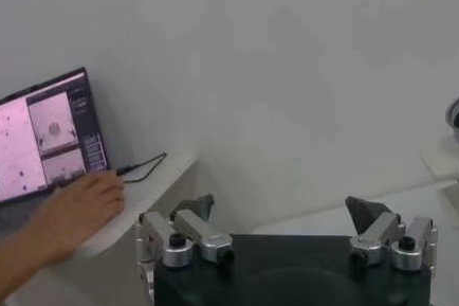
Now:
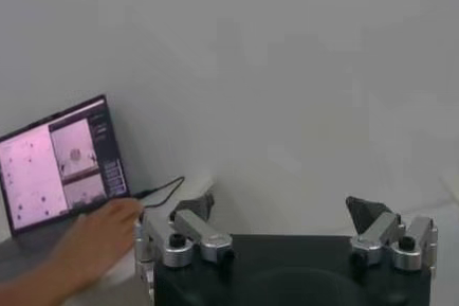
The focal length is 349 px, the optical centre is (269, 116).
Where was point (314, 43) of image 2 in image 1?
[301, 21]
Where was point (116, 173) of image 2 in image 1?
[97, 148]
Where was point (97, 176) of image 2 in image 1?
[77, 151]
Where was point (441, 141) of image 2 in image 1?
[423, 122]
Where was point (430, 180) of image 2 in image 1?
[412, 161]
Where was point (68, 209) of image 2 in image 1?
[46, 184]
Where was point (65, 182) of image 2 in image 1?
[43, 157]
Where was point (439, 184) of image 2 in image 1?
[420, 165]
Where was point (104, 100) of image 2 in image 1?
[84, 73]
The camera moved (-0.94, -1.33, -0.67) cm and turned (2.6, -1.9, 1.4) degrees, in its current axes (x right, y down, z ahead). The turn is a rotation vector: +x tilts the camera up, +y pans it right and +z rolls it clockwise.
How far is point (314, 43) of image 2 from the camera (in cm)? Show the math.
In image 1: (301, 21)
Lens distortion: small
Corrected for the turn = (301, 21) rotated by (-2.6, 1.9, -1.4) degrees = (310, 37)
Shift in y = 37 - 43 = -6 px, too small to triangulate
Depth: about 68.6 cm
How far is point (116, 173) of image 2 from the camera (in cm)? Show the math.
In image 1: (97, 148)
Lens distortion: small
Corrected for the turn = (97, 148) rotated by (-2.6, 1.9, -1.4) degrees = (111, 167)
Shift in y = 167 - 173 = -6 px, too small to triangulate
Depth: about 77.3 cm
